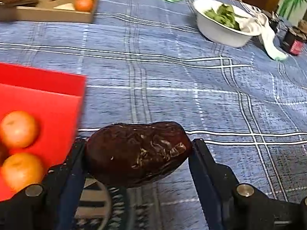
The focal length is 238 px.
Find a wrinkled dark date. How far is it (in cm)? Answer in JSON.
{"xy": [136, 159], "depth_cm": 9.7}
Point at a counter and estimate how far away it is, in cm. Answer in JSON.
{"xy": [217, 100], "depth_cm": 31.6}
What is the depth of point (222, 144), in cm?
26.0
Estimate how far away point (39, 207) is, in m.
0.067
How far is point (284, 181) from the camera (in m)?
0.227
